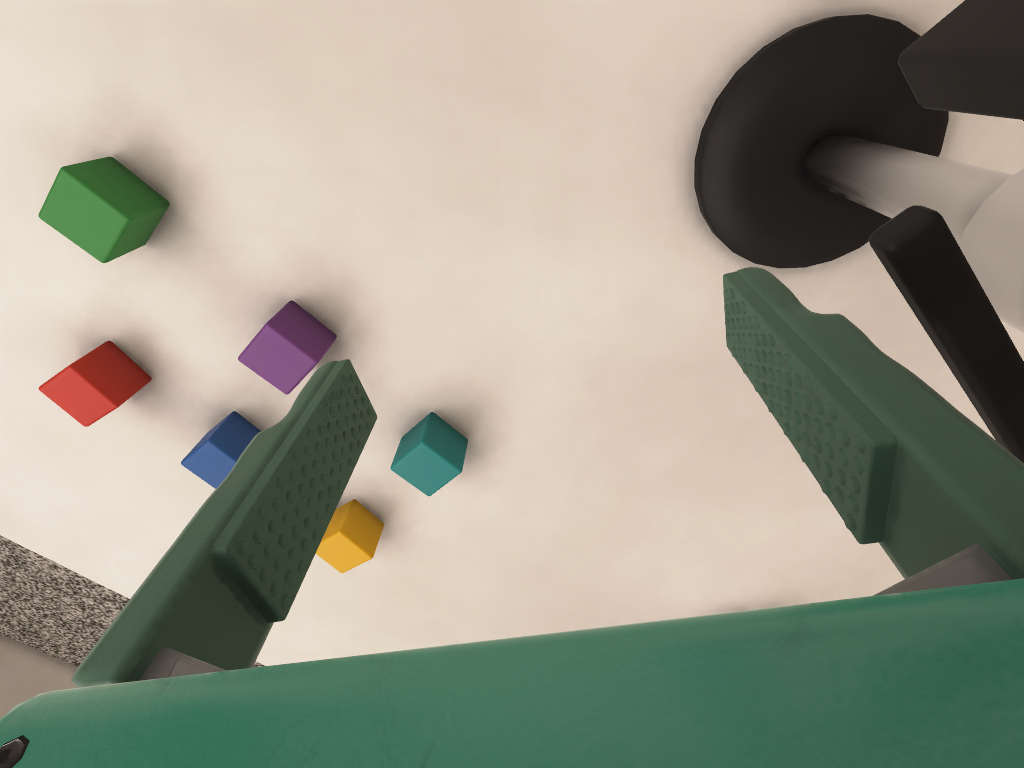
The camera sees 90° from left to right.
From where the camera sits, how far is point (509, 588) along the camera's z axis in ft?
1.439

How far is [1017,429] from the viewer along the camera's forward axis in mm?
110

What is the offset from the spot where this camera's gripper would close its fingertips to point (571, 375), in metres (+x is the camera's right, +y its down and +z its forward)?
(0.032, 0.003, 0.178)

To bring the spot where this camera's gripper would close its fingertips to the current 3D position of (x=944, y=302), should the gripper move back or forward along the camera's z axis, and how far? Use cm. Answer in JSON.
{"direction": "back", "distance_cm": 5.0}

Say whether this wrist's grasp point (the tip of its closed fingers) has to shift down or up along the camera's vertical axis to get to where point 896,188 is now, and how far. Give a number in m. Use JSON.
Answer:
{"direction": "up", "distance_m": 0.057}

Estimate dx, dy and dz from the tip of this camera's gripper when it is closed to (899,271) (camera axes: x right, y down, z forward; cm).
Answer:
(6.5, -1.2, -5.1)

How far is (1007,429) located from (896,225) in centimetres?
5.6

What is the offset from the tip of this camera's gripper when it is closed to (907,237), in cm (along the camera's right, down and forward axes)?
(6.4, -1.7, -5.5)

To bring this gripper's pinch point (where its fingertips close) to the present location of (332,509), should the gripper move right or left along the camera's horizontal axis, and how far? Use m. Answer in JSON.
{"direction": "left", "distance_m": 0.050}

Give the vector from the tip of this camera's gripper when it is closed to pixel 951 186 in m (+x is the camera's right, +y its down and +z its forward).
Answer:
(0.125, -0.050, 0.007)

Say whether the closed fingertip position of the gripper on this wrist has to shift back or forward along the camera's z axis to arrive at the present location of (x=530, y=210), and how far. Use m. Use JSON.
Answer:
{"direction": "forward", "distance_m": 0.125}

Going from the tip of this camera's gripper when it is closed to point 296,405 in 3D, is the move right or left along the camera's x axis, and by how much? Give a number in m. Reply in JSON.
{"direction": "left", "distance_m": 0.061}

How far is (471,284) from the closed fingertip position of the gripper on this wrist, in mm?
159

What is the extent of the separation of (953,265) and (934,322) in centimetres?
1.2

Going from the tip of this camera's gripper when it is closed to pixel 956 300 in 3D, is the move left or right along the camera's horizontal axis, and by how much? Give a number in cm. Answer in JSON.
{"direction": "right", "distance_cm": 7.7}

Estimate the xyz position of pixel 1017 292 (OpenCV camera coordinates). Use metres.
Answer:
(0.117, -0.021, 0.119)

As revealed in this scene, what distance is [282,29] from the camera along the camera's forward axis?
0.234 metres

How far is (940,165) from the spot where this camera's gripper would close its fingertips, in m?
0.145

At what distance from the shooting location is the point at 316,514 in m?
0.118
